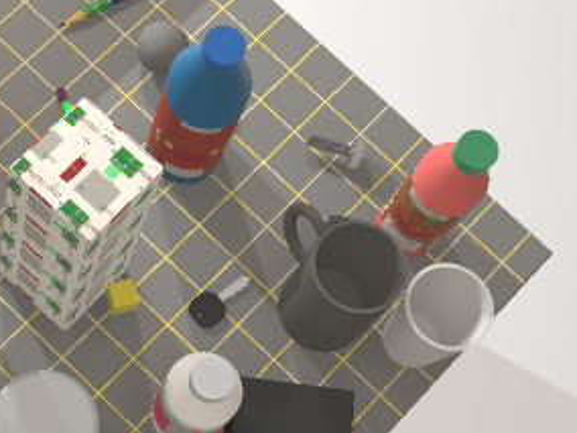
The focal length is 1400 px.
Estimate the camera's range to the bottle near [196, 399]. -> 96.8 centimetres.
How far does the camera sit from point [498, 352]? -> 186.4 centimetres.
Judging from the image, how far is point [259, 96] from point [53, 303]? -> 26.3 centimetres.
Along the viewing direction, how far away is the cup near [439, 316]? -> 111.7 centimetres.
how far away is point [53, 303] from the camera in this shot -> 102.7 centimetres.
